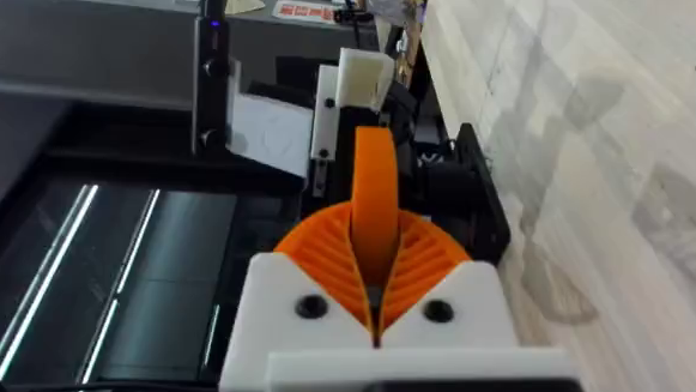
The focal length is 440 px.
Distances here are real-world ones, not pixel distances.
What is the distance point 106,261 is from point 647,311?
4026 millimetres

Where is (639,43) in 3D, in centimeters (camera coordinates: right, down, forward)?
(17.6, -9.2, 25.6)

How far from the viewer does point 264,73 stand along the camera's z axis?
3312mm

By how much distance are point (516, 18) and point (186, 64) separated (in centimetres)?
321.8

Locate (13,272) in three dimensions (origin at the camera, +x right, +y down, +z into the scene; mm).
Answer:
(-2294, 526, 3114)

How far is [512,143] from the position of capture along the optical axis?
0.426 metres

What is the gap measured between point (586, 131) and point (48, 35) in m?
3.747

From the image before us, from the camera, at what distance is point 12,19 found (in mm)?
3038

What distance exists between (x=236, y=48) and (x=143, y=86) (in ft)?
2.575

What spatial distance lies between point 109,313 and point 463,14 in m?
3.820

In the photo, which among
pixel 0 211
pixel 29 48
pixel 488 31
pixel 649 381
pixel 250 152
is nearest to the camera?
pixel 649 381

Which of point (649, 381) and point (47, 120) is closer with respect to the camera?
point (649, 381)

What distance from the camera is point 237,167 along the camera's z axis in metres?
3.295

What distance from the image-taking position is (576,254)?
1.004 feet

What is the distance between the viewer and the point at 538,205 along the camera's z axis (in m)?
0.365

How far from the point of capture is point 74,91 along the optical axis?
131.52 inches

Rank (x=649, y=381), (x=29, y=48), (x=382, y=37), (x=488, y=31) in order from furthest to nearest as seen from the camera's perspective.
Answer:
(x=29, y=48) → (x=382, y=37) → (x=488, y=31) → (x=649, y=381)

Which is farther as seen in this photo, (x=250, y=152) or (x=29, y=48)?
(x=29, y=48)

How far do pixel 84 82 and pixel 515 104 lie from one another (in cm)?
364.6

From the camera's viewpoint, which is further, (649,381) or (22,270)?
(22,270)

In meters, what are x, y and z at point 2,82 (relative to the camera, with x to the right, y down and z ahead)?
(-2.517, -0.835, 3.283)

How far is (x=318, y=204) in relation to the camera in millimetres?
379

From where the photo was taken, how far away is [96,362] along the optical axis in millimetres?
3433
